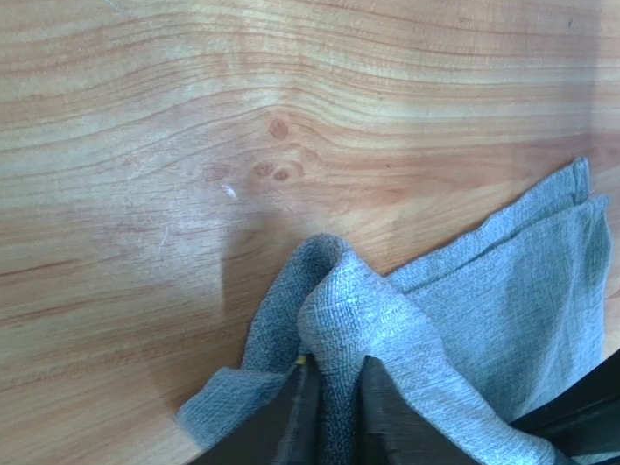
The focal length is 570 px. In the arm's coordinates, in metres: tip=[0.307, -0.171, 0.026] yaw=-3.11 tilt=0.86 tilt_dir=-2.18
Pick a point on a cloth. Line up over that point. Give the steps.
Cloth: at (476, 322)
Spot straight below the gripper: (301, 353)
Error right in the picture ≈ 0.069 m
Error up in the picture ≈ 0.001 m
Picture right, in the arm's axes = (cos(yaw), sin(yaw)) = (cos(-3.11), sin(-3.11)) = (-1.000, -0.032)
Picture up, in the arm's axes = (-sin(yaw), cos(yaw)) = (0.032, -1.000)
Move = error right * picture right + error up * picture up = 0.069 * (-1.000, -0.032) + 0.001 * (0.032, -1.000) = (-0.069, -0.003) m
Target = tip + move = (0.307, -0.171) + (-0.069, -0.003) = (0.238, -0.174) m
Distance to move = sqrt((-0.069)^2 + (-0.003)^2) = 0.069 m
Already lined up (within 0.02 m)? 0.069 >= 0.02, so no
